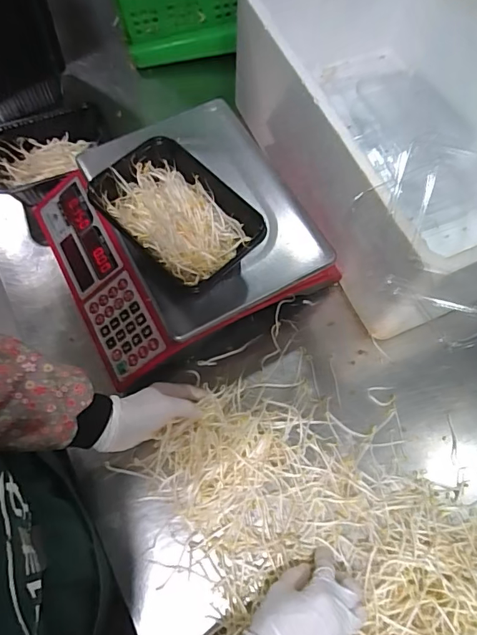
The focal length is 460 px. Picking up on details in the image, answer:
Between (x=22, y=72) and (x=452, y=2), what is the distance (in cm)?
66.2

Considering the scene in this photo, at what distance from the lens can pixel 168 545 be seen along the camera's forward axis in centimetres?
51.9

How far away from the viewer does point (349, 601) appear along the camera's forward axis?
0.443 m

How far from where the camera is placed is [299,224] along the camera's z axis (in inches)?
22.28

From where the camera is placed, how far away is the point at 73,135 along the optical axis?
713 millimetres

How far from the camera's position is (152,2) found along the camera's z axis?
2.357 feet

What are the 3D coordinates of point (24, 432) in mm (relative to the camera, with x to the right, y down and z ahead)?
(-200, 107, 425)

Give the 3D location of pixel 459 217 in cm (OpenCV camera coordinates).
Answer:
(32.7, -14.8, 67.5)

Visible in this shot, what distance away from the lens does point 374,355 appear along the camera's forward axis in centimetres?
61.3

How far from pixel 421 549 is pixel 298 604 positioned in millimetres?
169

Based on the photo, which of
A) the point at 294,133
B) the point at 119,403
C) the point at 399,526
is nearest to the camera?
the point at 119,403

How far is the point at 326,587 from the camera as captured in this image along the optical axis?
436mm

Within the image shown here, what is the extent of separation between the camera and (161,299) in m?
0.516

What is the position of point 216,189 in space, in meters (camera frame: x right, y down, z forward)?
(-0.024, -0.146, 0.517)

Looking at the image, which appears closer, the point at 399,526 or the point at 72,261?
the point at 399,526

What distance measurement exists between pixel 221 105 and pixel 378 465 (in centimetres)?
50.5

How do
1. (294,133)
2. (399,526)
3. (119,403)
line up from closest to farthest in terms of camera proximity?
(119,403) → (399,526) → (294,133)

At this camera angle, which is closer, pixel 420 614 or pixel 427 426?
pixel 420 614

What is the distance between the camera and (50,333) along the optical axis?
61.7 centimetres

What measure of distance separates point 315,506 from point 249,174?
0.419 metres

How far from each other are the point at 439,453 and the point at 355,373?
13.7cm

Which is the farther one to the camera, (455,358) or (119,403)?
(455,358)

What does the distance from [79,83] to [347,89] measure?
0.457 meters
